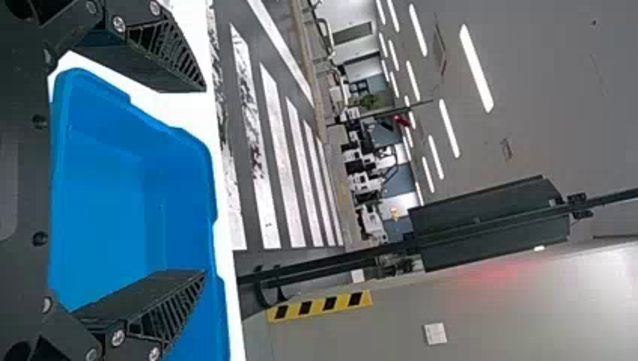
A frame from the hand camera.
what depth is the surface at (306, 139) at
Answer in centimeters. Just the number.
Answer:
546.4
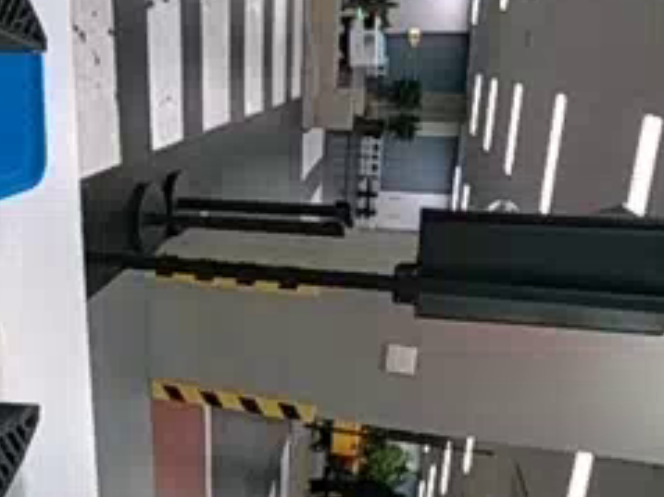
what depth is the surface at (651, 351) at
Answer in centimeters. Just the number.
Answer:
247.8
